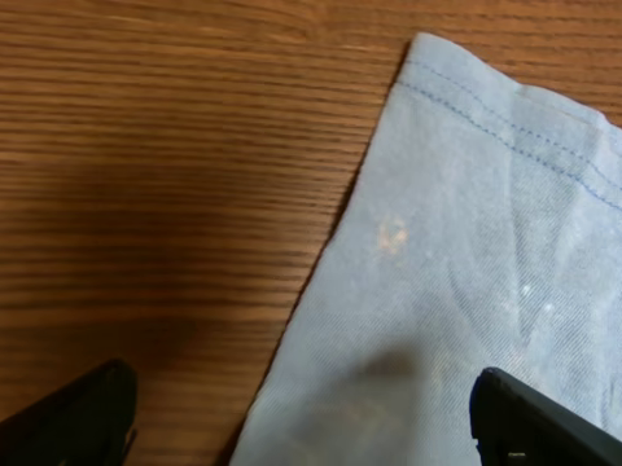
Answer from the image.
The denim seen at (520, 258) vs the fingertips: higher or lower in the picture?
higher
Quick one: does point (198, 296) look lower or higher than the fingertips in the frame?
higher
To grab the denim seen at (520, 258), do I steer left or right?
right
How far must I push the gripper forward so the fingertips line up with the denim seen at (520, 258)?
about 0.041 metres
